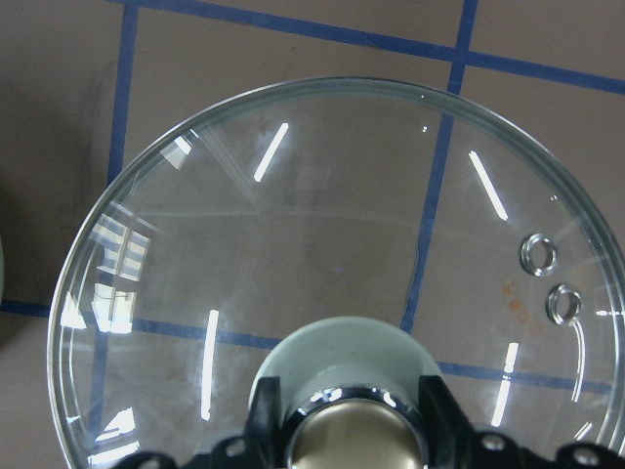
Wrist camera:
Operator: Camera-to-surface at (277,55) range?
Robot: Roughly 321 mm
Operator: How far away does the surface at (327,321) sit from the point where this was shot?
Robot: Roughly 153 mm
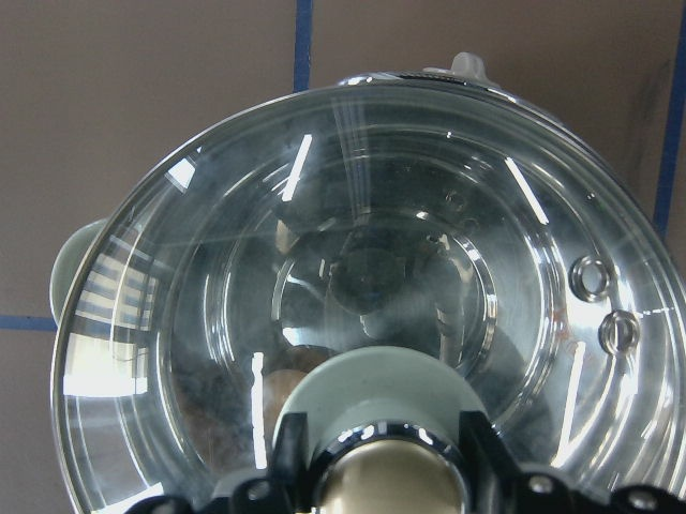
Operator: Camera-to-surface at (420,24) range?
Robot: Roughly 312 mm
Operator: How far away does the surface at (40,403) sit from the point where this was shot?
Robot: Roughly 355 mm
